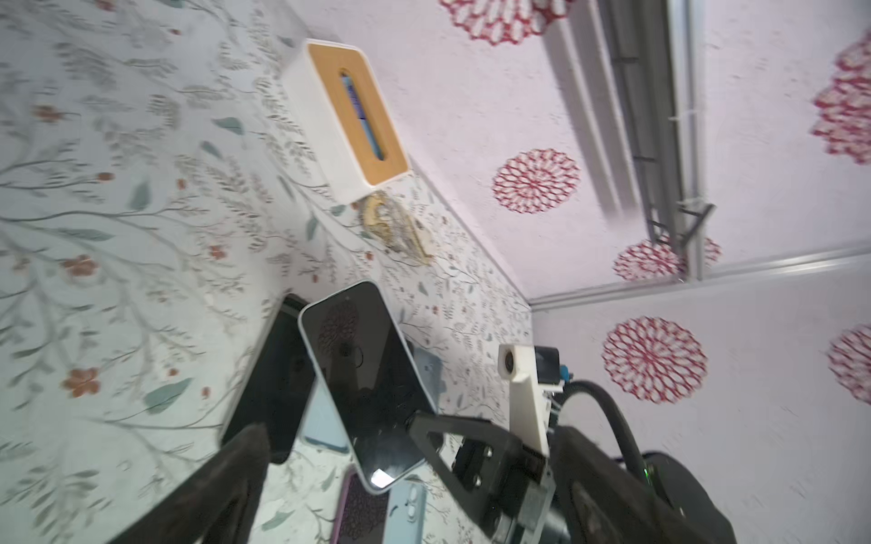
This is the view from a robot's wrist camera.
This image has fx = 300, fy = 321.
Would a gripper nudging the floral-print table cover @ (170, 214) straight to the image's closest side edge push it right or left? left
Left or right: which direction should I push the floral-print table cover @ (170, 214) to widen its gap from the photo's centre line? left
